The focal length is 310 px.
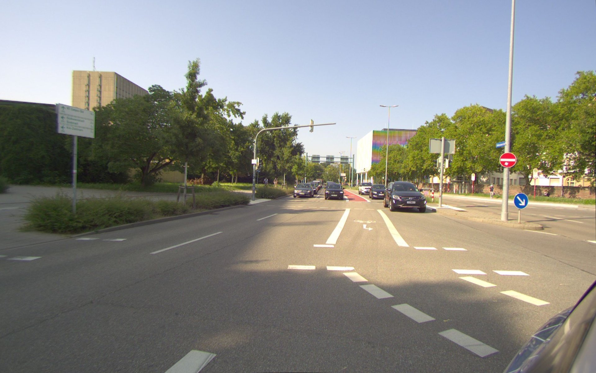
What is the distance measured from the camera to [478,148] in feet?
180

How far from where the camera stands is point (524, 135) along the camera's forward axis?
155 ft

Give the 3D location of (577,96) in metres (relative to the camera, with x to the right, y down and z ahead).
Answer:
(39.74, -11.67, 43.15)

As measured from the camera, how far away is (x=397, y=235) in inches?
355

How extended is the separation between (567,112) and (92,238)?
62.4 metres

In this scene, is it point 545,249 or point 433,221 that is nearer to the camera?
point 545,249

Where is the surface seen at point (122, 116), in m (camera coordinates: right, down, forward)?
(-11.38, -4.21, 20.41)

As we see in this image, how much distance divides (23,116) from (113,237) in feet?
75.0

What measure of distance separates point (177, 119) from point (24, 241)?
749cm

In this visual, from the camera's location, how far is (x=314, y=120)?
22.8m

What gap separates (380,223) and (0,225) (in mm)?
11730

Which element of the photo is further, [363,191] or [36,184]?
[363,191]

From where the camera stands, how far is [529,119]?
1996 inches

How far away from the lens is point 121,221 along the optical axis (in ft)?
32.1

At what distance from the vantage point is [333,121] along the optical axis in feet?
72.6

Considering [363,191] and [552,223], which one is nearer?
[552,223]

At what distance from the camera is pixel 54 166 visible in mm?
25367

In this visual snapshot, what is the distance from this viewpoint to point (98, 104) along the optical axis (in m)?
20.3

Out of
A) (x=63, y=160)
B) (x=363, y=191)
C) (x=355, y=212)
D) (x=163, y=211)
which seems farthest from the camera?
(x=363, y=191)

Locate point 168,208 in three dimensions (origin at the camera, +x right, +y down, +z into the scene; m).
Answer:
(-4.93, 0.97, 12.08)

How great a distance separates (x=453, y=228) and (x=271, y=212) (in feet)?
26.4

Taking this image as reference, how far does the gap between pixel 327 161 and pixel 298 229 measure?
201 ft

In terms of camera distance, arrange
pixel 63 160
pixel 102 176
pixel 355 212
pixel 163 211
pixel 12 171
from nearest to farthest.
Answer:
pixel 163 211
pixel 355 212
pixel 12 171
pixel 63 160
pixel 102 176
